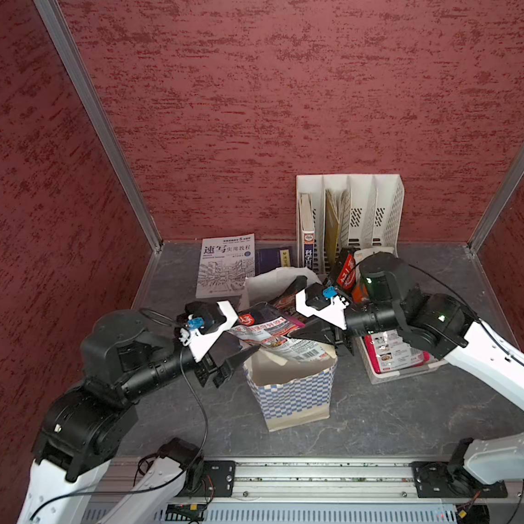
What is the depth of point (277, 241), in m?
1.272
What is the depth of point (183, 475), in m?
0.632
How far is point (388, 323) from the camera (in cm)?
52.0
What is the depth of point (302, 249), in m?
0.971
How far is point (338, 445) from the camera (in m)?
0.803
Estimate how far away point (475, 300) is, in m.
1.082
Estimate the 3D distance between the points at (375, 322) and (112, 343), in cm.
36.1
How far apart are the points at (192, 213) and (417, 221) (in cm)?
80.5
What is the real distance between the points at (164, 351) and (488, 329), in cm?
44.4
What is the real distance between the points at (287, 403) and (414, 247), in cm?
78.7
